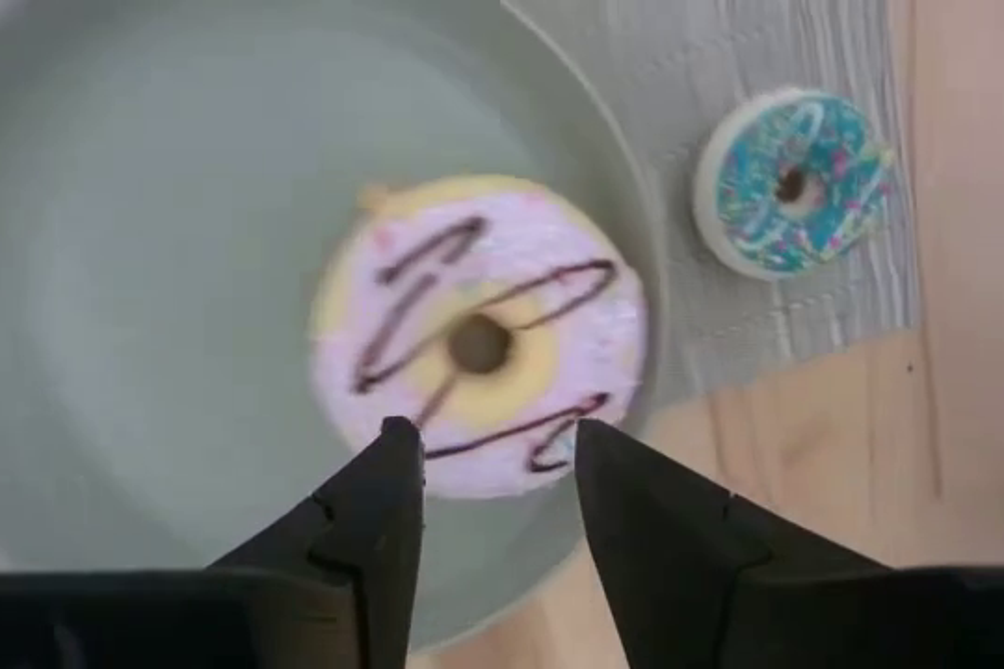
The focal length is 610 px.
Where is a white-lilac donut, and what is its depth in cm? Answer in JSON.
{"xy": [478, 344], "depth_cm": 14.4}
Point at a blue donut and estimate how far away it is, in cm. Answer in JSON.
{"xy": [791, 181], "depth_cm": 15.6}
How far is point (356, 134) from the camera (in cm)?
15.6
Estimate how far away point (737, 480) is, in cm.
19.5
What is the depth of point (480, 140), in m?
0.16
